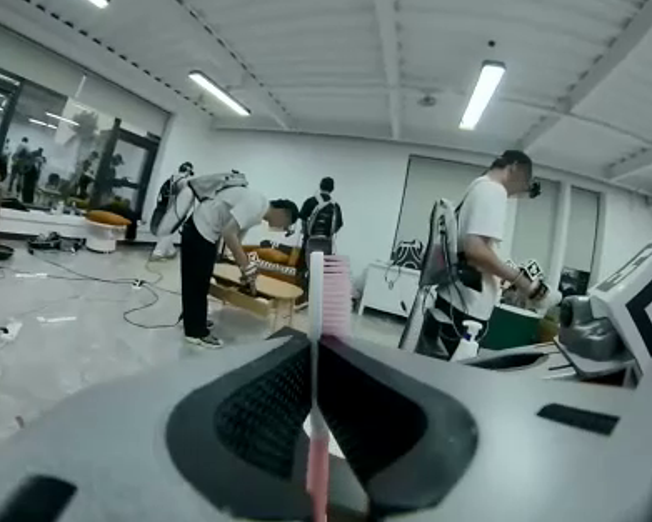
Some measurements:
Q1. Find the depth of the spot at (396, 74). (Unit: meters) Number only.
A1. 2.006

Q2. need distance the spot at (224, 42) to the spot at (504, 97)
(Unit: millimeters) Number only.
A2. 3176

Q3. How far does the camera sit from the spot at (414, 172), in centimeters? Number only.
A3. 376.2

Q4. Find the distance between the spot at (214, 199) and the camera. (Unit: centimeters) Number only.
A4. 151.0

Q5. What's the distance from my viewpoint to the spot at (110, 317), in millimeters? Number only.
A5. 1617

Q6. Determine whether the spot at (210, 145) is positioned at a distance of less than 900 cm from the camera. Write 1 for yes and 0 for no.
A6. 1

